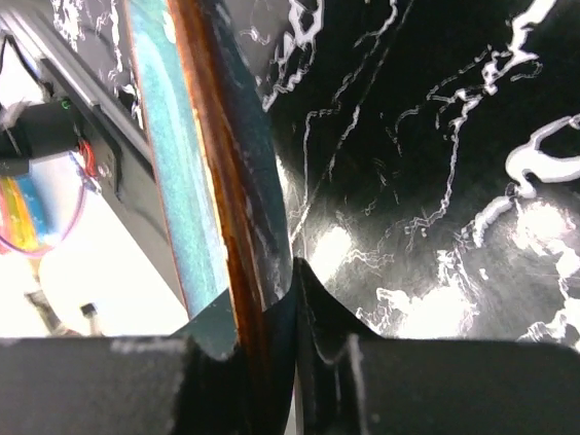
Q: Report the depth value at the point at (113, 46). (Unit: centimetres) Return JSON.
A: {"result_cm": 35.1}
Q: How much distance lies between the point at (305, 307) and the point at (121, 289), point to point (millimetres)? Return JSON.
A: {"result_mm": 576}
